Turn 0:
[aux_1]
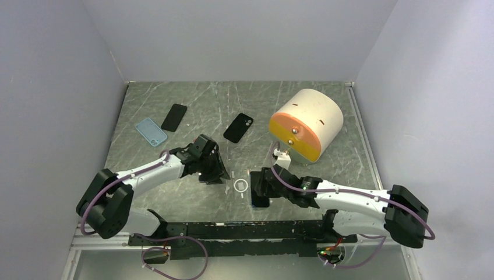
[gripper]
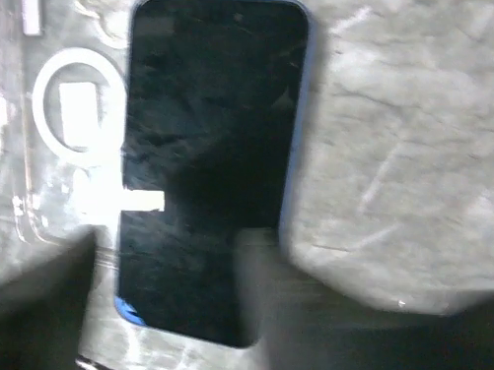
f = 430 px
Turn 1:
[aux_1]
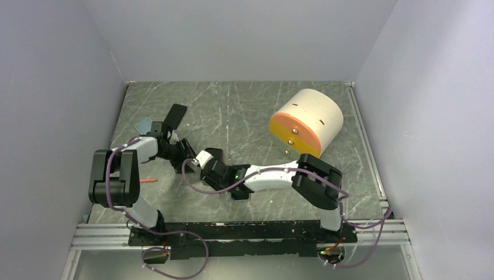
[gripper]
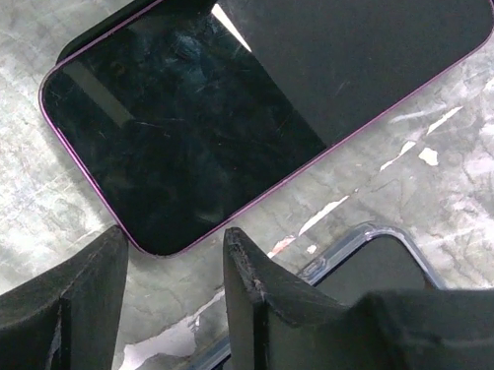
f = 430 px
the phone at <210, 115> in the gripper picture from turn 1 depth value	15.1 centimeters
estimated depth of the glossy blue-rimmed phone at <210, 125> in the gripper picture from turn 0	17.9 centimeters
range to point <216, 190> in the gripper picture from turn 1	15.6 centimeters
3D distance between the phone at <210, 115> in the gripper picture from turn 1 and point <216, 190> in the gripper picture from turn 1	2.7 centimeters
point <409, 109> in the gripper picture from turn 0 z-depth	16.2 centimeters
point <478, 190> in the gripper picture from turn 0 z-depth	16.2 centimeters
